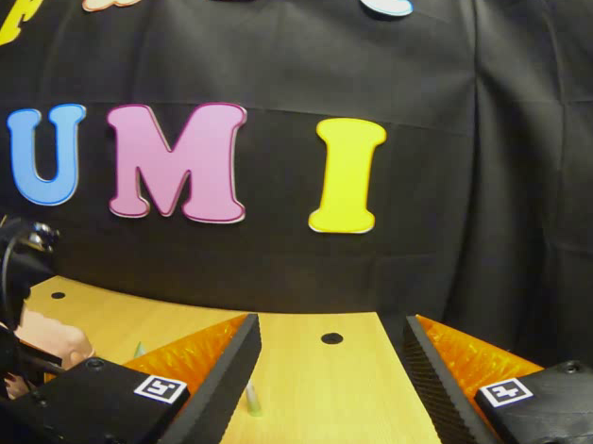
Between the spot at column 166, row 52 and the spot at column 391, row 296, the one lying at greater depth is the spot at column 391, row 296.
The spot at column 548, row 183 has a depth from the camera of 0.504 meters.
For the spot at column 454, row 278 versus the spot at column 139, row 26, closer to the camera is the spot at column 139, row 26.
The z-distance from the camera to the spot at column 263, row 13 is 0.574 meters.
